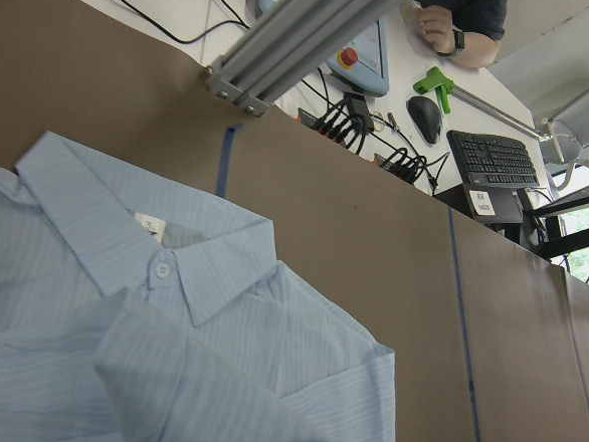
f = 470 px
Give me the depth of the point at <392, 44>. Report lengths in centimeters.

102.9

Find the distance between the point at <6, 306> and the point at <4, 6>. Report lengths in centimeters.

22.9

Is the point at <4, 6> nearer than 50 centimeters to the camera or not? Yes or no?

Yes.

